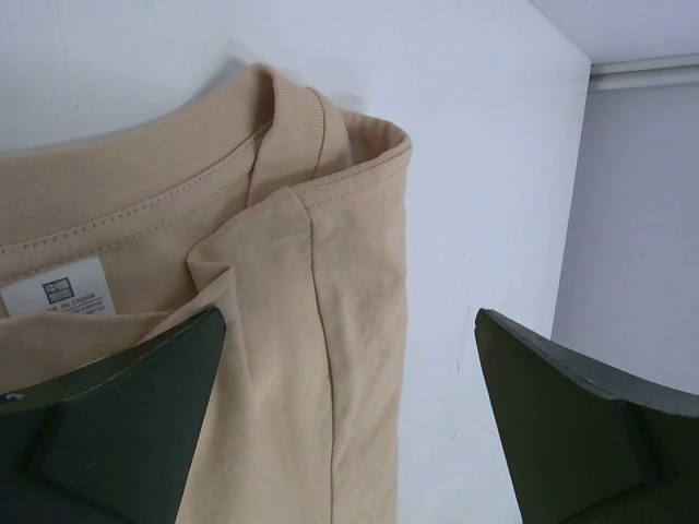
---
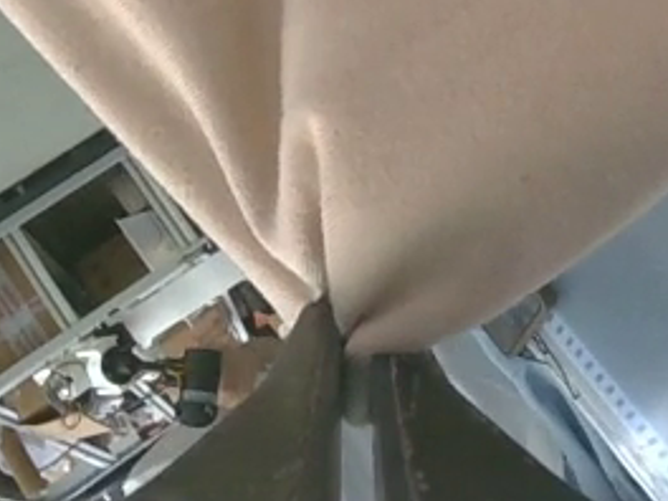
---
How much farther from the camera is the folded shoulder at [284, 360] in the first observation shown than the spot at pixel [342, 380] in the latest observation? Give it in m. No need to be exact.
0.05 m.

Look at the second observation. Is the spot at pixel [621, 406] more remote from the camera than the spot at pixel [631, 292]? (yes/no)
Yes.

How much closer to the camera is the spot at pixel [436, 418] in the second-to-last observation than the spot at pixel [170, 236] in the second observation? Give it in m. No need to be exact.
2.63 m.

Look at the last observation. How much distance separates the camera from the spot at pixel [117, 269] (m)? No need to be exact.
Around 3.02 m.

